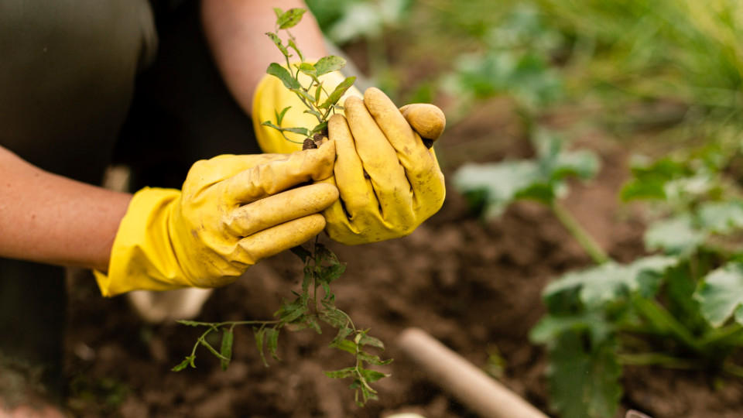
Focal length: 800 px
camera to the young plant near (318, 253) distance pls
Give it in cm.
65.9 cm.

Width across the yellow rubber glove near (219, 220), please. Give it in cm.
9.7 cm.

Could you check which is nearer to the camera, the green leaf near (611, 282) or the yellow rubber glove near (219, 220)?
The yellow rubber glove.

